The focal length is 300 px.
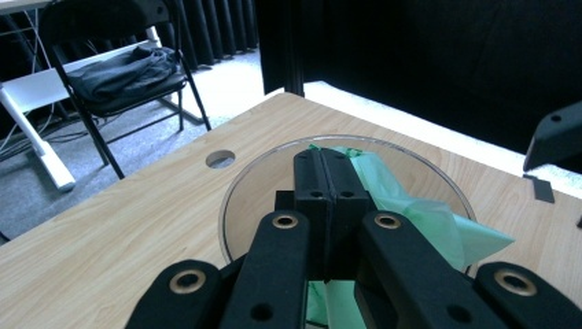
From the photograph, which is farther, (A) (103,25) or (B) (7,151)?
(B) (7,151)

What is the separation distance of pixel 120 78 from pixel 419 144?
1031 mm

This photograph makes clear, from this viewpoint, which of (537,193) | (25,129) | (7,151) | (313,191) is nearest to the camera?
(313,191)

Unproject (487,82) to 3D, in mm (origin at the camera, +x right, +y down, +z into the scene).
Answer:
(731, -305, 1097)

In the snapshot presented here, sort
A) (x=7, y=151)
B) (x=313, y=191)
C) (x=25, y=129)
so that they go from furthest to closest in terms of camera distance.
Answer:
1. (x=7, y=151)
2. (x=25, y=129)
3. (x=313, y=191)

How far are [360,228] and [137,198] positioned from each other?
440 mm

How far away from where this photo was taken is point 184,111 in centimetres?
178.4

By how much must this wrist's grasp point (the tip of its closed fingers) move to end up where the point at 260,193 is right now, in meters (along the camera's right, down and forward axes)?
(-0.035, 0.016, 0.133)

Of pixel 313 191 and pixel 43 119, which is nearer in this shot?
pixel 313 191

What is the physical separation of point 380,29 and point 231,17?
1.453m

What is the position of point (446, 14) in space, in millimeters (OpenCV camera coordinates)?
(571, -553, 1083)

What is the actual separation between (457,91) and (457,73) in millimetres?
72

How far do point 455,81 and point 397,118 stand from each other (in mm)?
362

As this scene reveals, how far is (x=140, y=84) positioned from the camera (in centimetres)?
110.0

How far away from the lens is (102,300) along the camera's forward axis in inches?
12.60

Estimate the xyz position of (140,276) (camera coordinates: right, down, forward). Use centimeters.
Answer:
(-17.3, 12.8, 34.0)

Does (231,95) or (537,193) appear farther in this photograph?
(231,95)

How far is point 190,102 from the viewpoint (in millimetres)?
1890

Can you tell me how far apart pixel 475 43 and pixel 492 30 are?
0.061 metres

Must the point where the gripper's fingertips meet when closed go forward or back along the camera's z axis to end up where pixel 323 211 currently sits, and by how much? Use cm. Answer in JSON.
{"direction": "back", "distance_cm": 3.1}

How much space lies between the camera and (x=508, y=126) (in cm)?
112.3

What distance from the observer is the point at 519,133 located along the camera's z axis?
3.646ft

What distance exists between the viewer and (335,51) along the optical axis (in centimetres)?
150.0

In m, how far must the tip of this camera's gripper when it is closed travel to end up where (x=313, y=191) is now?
0.027

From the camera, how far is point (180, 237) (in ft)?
1.248

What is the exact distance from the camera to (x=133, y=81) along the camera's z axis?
3.583 ft

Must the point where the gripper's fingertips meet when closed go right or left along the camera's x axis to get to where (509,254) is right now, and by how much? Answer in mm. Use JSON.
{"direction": "right", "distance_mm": 243}
